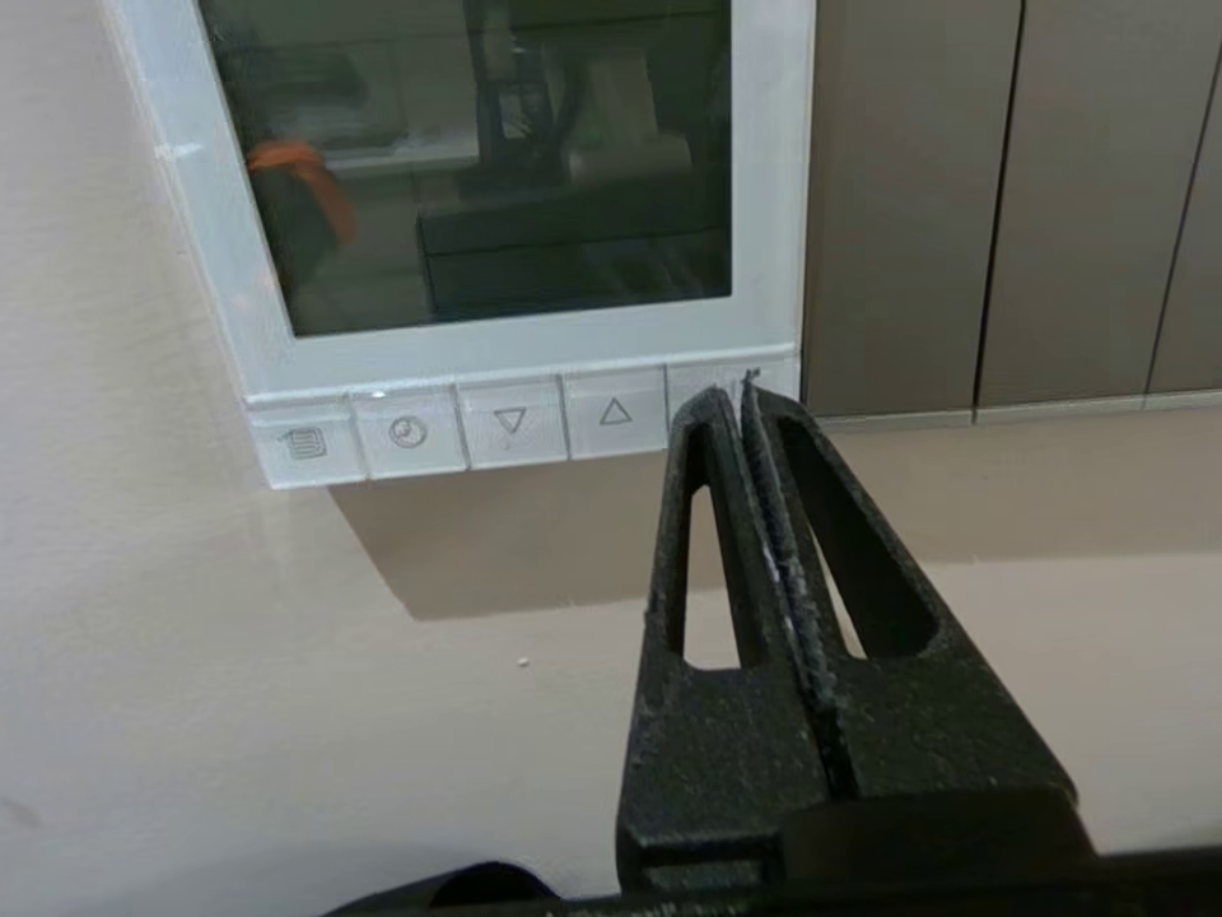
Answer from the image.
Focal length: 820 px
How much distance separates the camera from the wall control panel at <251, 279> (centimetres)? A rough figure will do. about 11 centimetres
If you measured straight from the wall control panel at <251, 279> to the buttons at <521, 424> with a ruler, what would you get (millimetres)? about 42 millimetres
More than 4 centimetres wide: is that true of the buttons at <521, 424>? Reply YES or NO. NO
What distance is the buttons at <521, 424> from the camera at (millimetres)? about 124 millimetres
